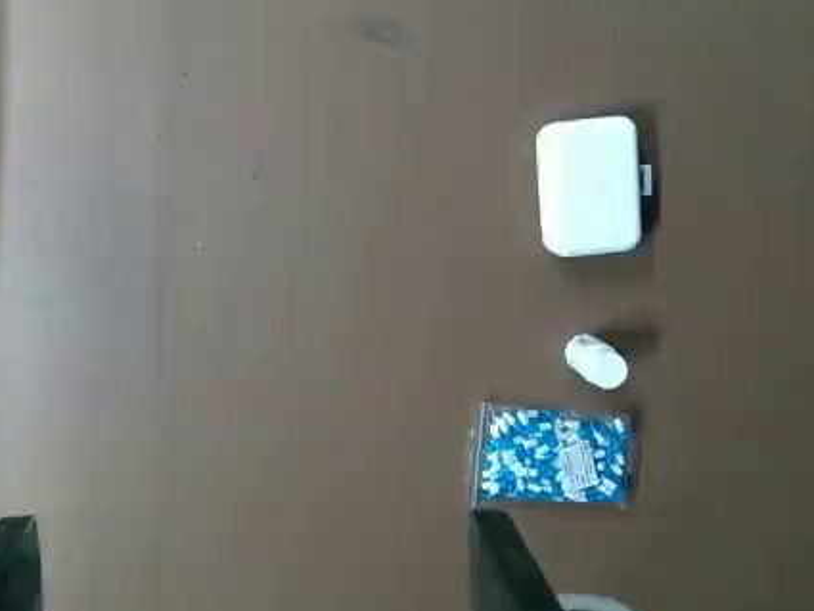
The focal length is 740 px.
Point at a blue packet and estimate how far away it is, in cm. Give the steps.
Location: (539, 452)
Opposite edges: (475, 453), (633, 453)
Span in pixels = 633 - 475 = 158 px
Real span: about 13.7 cm
Distance = focal length * real span / span in pixels = 740 * 13.7 / 158 = 64.2 cm
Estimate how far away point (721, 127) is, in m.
0.613
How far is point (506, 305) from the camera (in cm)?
63.4
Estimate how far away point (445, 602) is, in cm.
67.2
